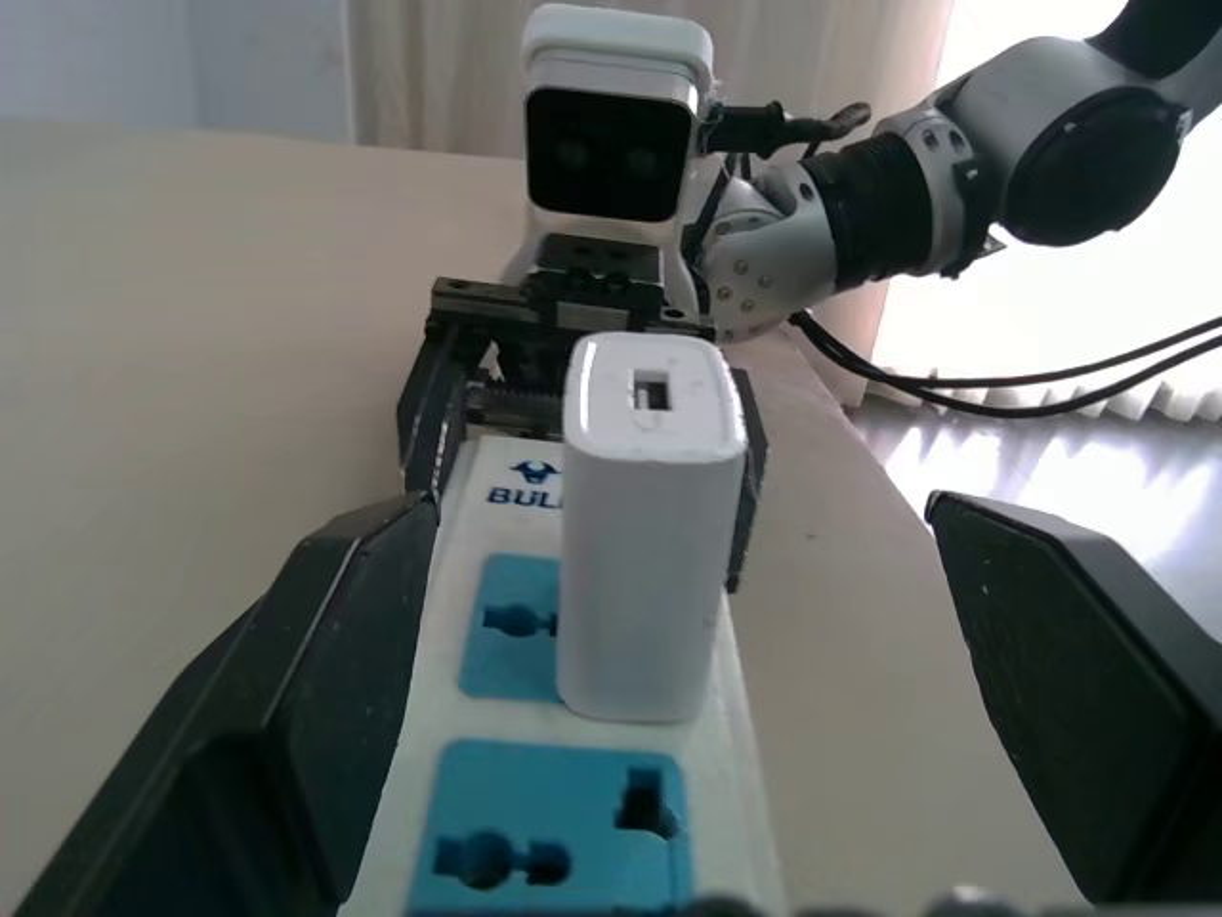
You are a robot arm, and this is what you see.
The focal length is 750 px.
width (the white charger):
2.5 cm
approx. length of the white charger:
6.4 cm
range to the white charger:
10.4 cm
